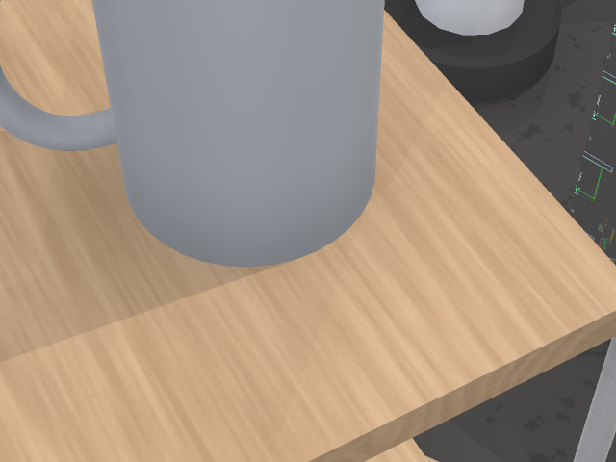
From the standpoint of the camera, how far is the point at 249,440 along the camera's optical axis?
1.057 ft

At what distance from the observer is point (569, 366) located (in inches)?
24.26

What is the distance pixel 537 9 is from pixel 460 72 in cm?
6.5

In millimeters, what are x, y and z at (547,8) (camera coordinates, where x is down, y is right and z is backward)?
(-129, 138, -732)

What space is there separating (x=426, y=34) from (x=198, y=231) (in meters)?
0.398

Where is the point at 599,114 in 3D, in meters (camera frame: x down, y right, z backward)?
(-0.052, 0.129, -0.562)

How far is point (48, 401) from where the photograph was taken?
33.0 centimetres

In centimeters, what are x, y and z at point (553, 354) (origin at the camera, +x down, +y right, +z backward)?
(3.4, 6.7, -34.8)

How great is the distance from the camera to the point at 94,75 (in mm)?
409

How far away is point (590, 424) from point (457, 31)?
1.191 feet

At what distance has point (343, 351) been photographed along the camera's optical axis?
34.0cm

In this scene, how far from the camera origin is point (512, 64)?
2.327 ft

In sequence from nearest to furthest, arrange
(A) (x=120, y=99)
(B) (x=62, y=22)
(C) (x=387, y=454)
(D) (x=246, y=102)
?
(D) (x=246, y=102)
(A) (x=120, y=99)
(B) (x=62, y=22)
(C) (x=387, y=454)

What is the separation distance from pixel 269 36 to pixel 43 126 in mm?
86

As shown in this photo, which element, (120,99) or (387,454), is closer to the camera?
(120,99)

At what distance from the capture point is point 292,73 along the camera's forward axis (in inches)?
11.99

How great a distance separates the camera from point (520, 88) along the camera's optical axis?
0.729m

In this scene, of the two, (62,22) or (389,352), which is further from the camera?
(62,22)

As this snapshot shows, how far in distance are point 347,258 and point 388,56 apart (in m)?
0.086

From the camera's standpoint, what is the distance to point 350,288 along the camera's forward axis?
13.90 inches

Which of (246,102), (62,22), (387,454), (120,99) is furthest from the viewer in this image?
(387,454)

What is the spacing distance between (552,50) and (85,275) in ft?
1.466

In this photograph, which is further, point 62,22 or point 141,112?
point 62,22
